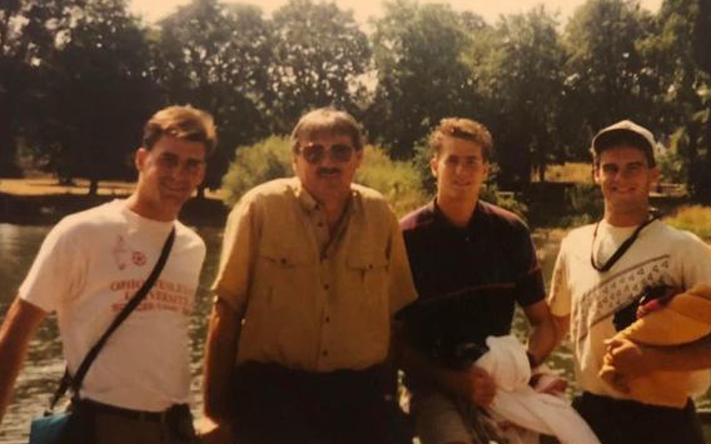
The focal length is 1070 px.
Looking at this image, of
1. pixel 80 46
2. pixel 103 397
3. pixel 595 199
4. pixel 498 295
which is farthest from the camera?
pixel 80 46

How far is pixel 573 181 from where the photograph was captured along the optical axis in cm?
6920

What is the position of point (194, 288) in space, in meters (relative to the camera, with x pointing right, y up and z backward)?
(-0.60, -0.25, -4.07)

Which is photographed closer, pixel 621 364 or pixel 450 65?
pixel 621 364

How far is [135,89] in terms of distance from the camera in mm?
72559

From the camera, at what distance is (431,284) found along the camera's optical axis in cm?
437

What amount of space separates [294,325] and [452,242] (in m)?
0.83

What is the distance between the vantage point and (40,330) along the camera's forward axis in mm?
31508

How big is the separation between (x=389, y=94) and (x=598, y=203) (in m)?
22.9

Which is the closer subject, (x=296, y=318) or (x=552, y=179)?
(x=296, y=318)

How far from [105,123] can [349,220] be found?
228 ft

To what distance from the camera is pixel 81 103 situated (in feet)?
233

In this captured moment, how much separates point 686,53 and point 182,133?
65756mm

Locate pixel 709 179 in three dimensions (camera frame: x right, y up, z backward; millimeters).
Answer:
(20846, 2499, -62014)

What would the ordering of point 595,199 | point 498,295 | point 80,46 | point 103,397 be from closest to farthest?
point 103,397, point 498,295, point 595,199, point 80,46

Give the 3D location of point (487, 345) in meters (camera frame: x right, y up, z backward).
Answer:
(0.51, -0.48, -4.16)

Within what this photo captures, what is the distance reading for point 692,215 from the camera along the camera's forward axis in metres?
54.5

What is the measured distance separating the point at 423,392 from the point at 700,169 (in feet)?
204

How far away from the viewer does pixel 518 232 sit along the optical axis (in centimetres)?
457

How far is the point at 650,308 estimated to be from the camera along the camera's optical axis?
13.0 ft

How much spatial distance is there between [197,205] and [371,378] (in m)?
66.8

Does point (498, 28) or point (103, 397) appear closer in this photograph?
point (103, 397)

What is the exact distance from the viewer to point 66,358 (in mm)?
3792
